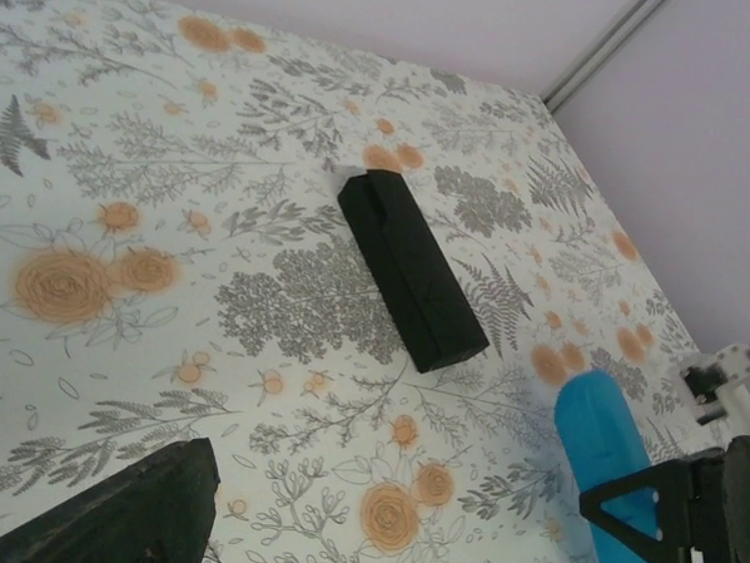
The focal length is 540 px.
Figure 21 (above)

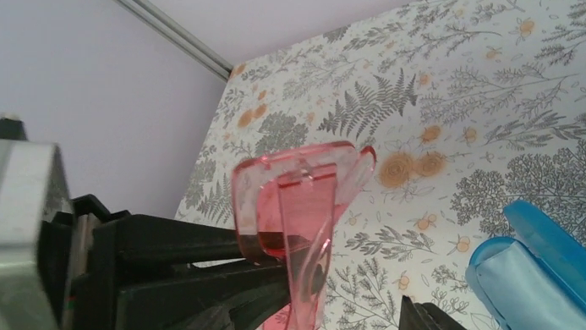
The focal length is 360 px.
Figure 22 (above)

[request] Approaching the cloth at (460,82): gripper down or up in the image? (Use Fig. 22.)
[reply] Up
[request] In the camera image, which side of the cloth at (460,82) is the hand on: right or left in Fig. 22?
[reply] Left
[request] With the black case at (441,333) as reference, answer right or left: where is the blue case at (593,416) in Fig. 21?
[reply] Right
